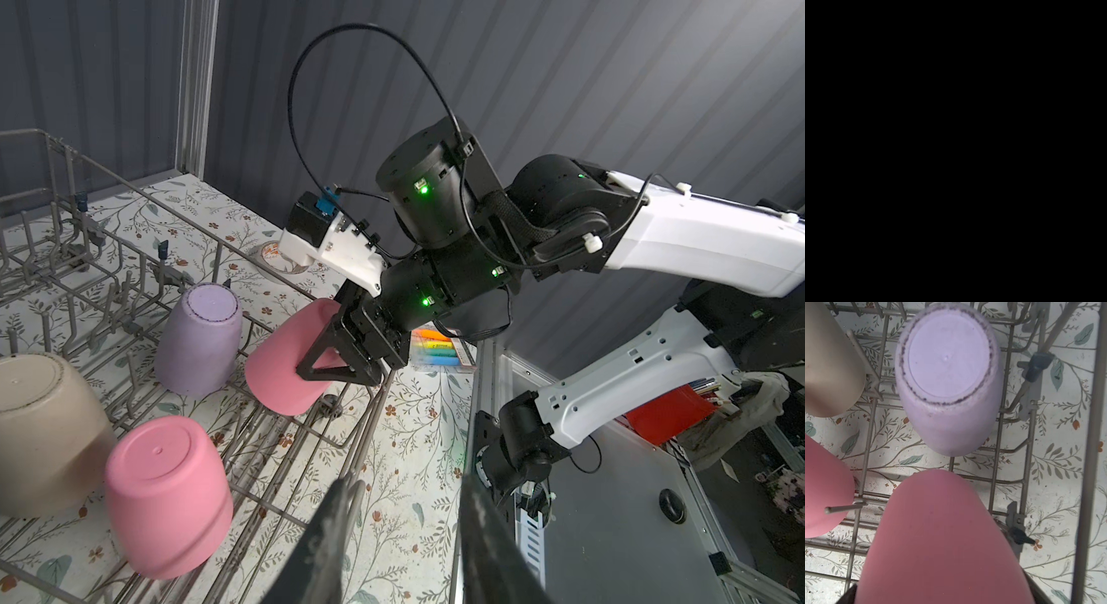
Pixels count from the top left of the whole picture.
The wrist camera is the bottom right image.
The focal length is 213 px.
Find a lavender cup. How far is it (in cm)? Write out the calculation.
Pixel: (947, 375)
Edges: (897, 387), (1002, 372)
Size in the image = √((1002 - 897)² + (387 - 372)²) = 106 px
Physical size ≈ 5.3 cm
Depth = focal length × physical size / size in the image = 213 × 5.3 / 106 = 10.6 cm
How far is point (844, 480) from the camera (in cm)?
19.4
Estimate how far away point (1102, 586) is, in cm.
22.9
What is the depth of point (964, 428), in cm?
12.1
